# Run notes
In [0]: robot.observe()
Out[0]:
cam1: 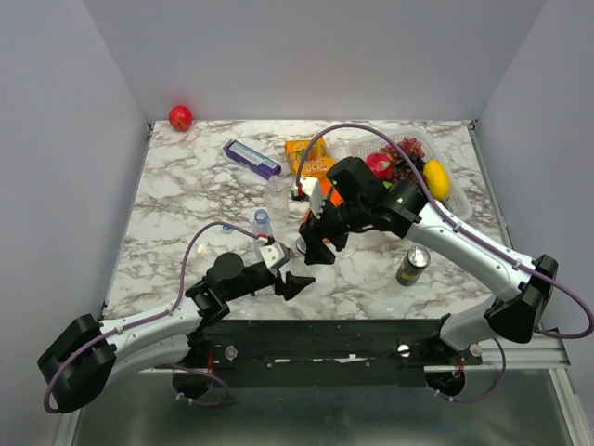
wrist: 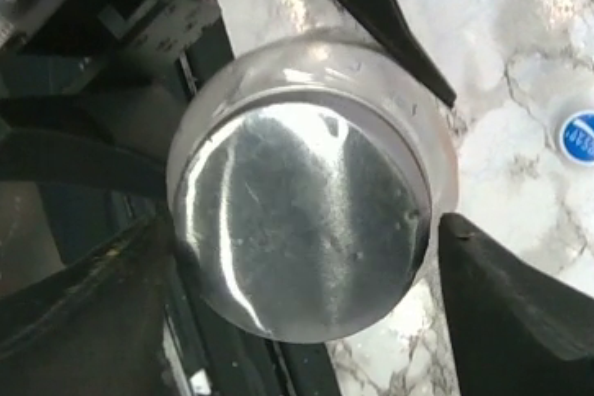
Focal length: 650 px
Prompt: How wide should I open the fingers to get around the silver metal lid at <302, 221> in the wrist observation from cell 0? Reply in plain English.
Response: Around 5.1 centimetres, I'd say.

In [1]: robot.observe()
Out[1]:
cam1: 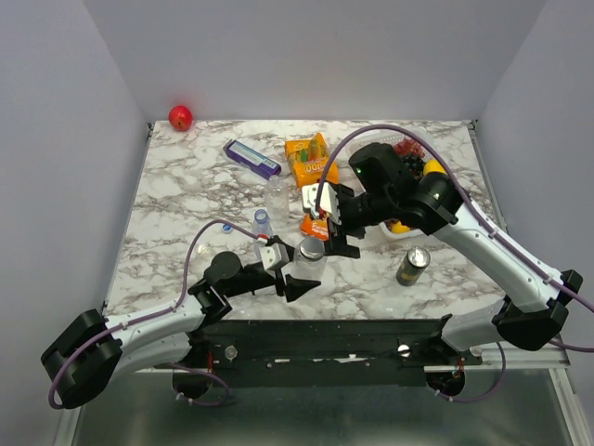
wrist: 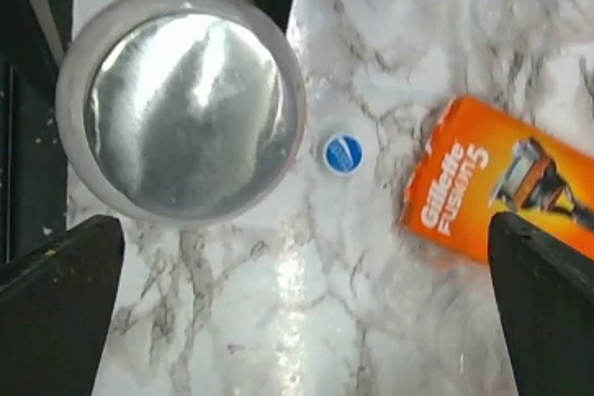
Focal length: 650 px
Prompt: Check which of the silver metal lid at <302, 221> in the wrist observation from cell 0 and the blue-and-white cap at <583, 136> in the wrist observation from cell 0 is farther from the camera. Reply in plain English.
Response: That's the blue-and-white cap.

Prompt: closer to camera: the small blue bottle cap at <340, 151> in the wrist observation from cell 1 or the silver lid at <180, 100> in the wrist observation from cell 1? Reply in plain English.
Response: Looks like the silver lid.

